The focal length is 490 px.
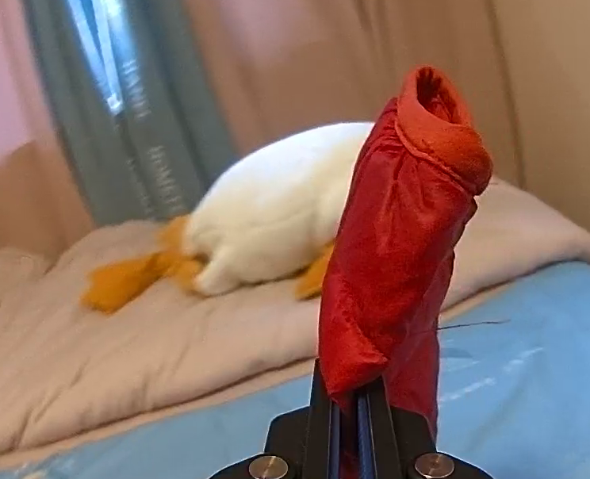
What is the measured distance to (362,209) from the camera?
0.100m

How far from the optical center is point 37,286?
3.972ft

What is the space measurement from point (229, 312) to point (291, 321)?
0.115m

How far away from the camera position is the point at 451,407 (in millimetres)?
525

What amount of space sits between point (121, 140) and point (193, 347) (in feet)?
2.623

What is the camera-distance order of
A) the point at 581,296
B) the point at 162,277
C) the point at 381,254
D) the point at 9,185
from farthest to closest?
the point at 9,185 → the point at 162,277 → the point at 581,296 → the point at 381,254

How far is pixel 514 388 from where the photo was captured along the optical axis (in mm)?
513

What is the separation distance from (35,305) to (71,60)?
647mm

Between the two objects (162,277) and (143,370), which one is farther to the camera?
(162,277)

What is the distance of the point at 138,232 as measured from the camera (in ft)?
4.299

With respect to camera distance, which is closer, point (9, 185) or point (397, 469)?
point (397, 469)

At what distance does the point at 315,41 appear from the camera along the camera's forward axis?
129.5 cm

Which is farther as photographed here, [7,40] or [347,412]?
[7,40]

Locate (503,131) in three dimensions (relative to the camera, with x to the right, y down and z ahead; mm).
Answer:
(668, -354, 1450)

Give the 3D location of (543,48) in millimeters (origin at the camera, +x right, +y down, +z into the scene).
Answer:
(666, -528, 1138)

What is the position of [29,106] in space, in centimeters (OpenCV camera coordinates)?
(-76.0, -37.4, 120.9)

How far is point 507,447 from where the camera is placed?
44.0 centimetres

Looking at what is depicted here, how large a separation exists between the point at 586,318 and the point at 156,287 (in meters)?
0.795

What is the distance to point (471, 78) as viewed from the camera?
4.526 ft

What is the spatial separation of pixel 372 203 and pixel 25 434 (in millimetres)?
816

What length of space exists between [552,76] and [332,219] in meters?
0.851

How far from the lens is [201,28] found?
121.9 centimetres

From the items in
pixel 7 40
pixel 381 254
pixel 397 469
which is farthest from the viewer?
pixel 7 40
